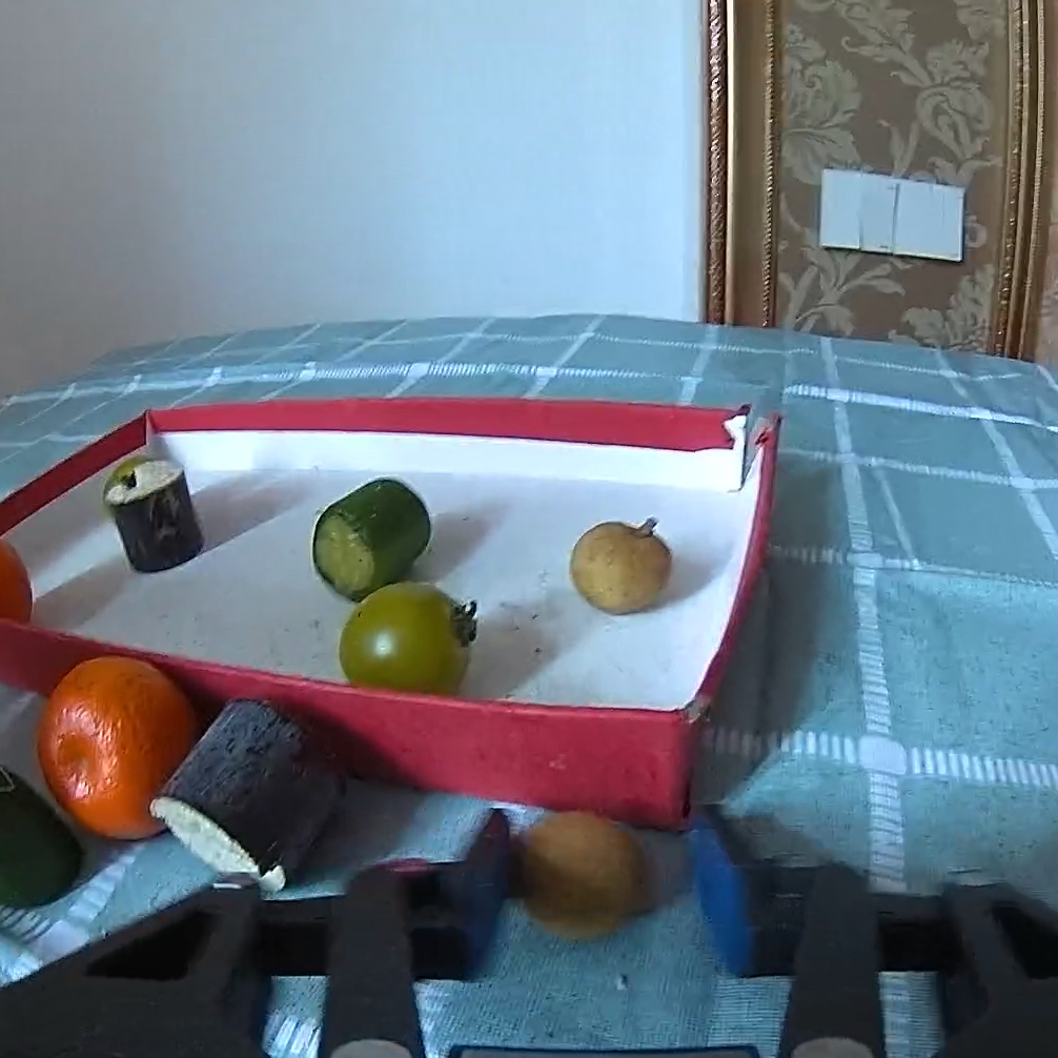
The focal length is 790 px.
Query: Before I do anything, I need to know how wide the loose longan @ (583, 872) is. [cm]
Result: Around 2.4 centimetres
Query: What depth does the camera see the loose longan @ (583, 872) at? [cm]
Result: Around 13.9 centimetres
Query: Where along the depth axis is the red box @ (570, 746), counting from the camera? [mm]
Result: Around 159 millimetres
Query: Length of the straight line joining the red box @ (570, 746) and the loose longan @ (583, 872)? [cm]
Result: Around 2.9 centimetres
